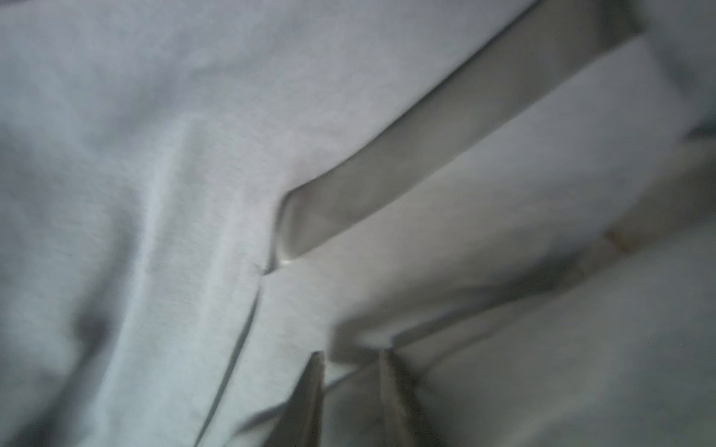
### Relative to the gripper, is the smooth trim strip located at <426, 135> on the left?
No.

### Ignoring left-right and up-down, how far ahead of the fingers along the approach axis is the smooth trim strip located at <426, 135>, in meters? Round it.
The smooth trim strip located at <426, 135> is 0.04 m ahead.

